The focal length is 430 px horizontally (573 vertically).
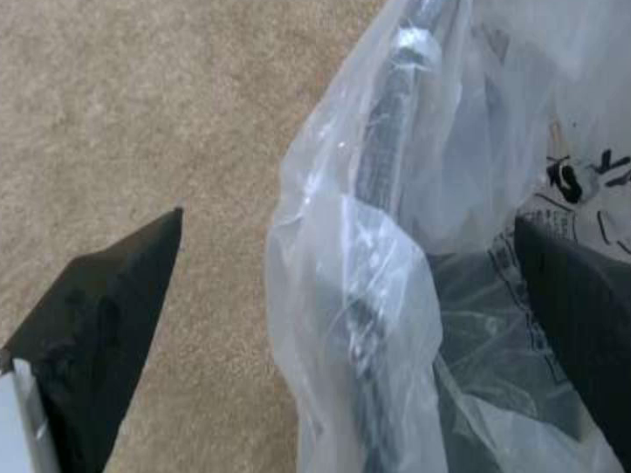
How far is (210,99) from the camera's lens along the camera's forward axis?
37.1cm

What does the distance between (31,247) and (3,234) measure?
0.027m

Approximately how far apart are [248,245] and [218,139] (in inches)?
3.00

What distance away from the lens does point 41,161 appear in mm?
355

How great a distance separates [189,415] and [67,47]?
27.1 cm

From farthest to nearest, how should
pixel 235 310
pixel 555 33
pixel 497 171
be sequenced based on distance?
1. pixel 235 310
2. pixel 497 171
3. pixel 555 33

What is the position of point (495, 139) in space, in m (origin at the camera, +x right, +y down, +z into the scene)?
(0.090, -0.037, 0.212)

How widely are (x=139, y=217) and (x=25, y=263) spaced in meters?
0.092

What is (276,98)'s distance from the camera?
0.375 metres

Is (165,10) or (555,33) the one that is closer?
(555,33)

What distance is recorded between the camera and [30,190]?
0.349m

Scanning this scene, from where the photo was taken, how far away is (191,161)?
1.174 ft

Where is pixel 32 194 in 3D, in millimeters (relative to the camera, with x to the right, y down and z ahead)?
(-236, -27, 348)

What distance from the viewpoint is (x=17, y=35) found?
38.1 centimetres

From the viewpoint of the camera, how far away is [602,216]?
0.730 feet

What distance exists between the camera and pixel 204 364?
0.324 metres

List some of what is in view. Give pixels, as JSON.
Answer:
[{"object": "crinkled plastic liner", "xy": [386, 180]}]

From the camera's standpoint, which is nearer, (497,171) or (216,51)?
(497,171)
